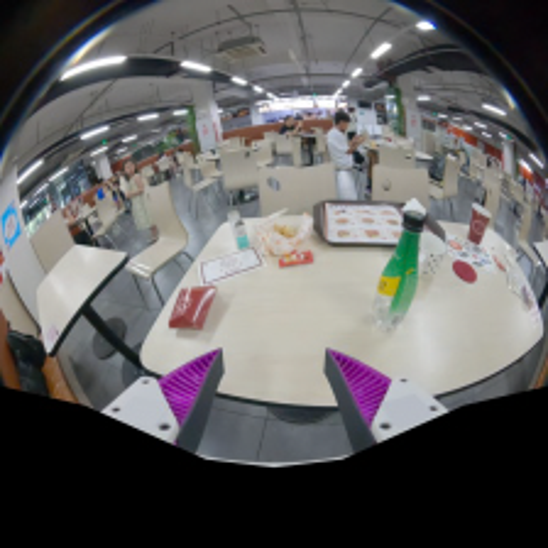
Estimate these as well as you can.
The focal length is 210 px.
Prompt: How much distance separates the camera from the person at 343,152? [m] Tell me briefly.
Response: I'd estimate 2.115 meters.

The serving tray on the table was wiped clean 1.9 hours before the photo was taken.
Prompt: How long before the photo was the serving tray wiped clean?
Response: 1.9 hours

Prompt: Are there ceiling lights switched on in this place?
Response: Yes, several ceiling lights are glowing.

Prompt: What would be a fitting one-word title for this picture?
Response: Cafeteria

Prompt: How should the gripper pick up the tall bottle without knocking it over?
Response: Grip its body gently, keeping it upright.

